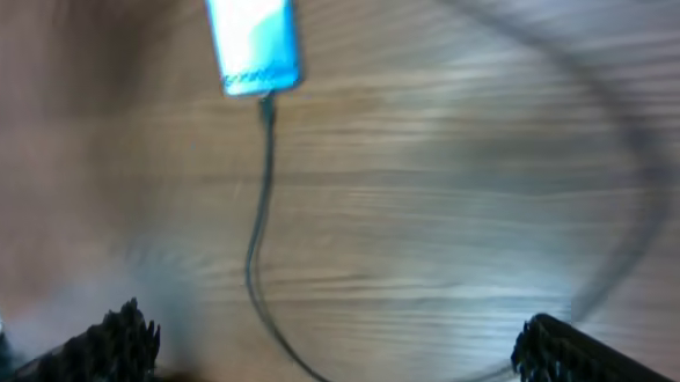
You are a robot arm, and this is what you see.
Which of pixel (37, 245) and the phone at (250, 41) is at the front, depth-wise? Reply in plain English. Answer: Pixel (37, 245) and the phone at (250, 41) differ in depth, and the closer of them is the phone at (250, 41).
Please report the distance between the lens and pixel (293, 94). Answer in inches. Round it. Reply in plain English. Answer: Looking through the camera, pixel (293, 94) is about 12 inches away.
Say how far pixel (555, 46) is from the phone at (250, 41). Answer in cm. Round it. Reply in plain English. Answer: The segment joining pixel (555, 46) and the phone at (250, 41) has a length of 22 centimeters.
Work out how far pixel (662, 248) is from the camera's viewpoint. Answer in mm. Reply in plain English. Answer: Measured from the camera, pixel (662, 248) is 224 millimeters away.
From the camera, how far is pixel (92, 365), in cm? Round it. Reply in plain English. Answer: From the viewpoint of this photo, pixel (92, 365) is 7 centimeters away.
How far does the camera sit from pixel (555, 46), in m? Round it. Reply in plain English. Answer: From the viewpoint of this photo, pixel (555, 46) is 0.22 meters away.
